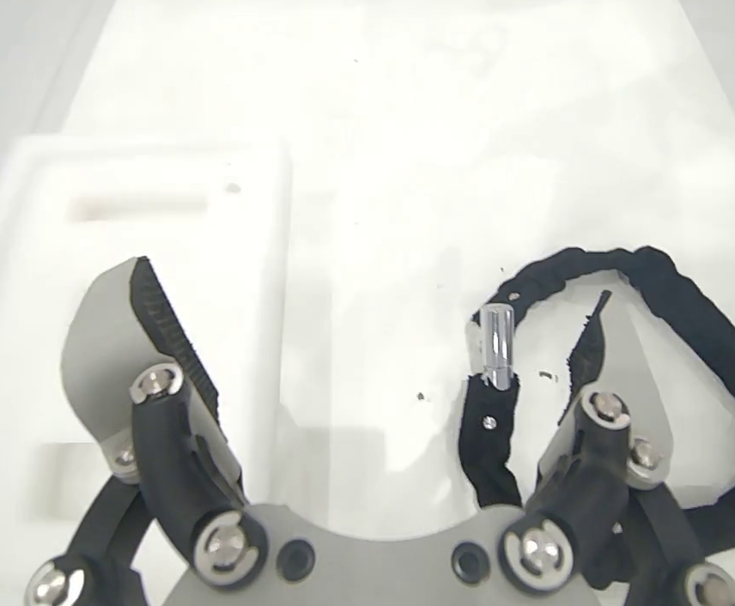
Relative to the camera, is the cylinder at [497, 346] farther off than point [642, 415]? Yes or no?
yes

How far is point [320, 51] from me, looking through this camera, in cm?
37.0

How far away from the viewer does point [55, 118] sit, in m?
1.125

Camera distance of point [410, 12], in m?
0.382

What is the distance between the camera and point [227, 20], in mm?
388

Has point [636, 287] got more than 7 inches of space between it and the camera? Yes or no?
yes

